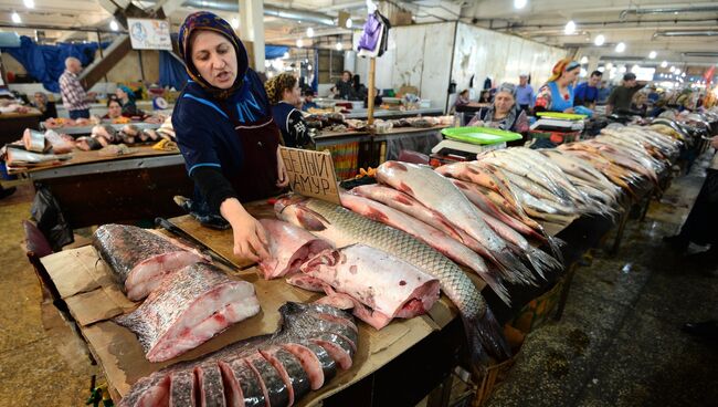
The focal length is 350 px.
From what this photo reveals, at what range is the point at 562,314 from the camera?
375 cm

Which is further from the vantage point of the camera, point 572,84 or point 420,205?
point 572,84

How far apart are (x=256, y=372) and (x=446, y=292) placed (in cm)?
81

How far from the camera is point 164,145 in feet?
15.2

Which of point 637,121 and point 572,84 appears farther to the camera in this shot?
point 637,121

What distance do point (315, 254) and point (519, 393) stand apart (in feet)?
7.41

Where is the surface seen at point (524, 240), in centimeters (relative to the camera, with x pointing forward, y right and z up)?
(192, 90, -20)

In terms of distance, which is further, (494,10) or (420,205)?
(494,10)

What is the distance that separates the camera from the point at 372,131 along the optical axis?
20.6ft

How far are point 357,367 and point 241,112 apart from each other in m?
1.64

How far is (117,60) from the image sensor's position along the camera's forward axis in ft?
37.2

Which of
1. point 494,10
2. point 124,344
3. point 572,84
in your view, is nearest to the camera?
point 124,344

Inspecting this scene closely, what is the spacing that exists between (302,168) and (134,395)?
1327mm

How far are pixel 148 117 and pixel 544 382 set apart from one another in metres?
8.22

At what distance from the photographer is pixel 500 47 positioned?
15.3m

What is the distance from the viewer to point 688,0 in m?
12.3

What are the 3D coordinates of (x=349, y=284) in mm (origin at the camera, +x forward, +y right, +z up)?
(1383, -37, -319)

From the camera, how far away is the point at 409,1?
13820 millimetres

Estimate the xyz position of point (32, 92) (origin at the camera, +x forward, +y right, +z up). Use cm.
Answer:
(1148, -1065, 362)

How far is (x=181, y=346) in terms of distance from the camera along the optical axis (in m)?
1.11

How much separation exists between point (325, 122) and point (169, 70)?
915 centimetres

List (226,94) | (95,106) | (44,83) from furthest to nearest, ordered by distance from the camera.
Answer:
1. (44,83)
2. (95,106)
3. (226,94)

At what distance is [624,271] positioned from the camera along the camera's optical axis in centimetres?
468
